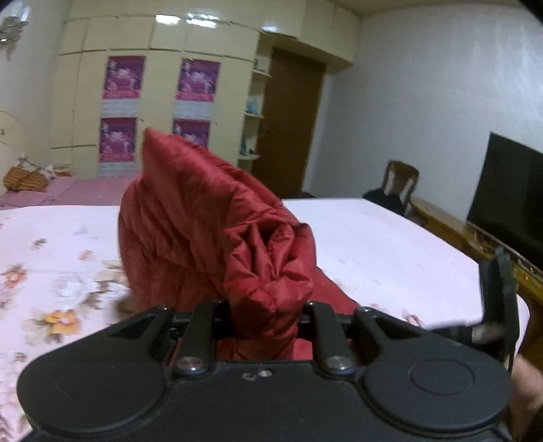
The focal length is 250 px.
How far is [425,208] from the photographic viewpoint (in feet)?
5.561

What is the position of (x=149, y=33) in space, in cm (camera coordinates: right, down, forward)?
(-104.5, -180.3, 157.5)

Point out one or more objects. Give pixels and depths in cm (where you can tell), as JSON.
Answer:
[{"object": "orange pillow", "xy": [27, 180]}, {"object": "red garment", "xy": [217, 231]}, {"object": "brown door", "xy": [288, 122], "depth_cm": 300.9}, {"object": "dark TV", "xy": [512, 194]}, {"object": "floral bedsheet", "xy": [51, 272], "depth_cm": 31.9}, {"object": "chair", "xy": [397, 187], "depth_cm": 215.8}]

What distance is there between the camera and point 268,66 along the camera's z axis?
8.365ft

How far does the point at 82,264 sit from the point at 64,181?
1.648 metres

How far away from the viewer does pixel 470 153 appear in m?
1.439

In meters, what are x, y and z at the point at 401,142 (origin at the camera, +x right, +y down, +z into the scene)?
(1.319, -0.872, 2.099)

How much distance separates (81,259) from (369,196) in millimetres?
2267

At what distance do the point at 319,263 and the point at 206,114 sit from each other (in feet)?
7.248

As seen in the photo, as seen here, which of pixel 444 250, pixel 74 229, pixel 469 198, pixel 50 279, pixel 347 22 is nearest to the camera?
pixel 50 279

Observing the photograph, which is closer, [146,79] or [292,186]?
[146,79]

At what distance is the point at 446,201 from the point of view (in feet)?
5.588

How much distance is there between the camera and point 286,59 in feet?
8.499

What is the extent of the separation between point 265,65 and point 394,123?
1.615 m

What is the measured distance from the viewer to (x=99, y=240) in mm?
440

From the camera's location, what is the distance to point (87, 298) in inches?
12.04

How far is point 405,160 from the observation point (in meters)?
2.080

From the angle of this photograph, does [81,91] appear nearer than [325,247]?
No
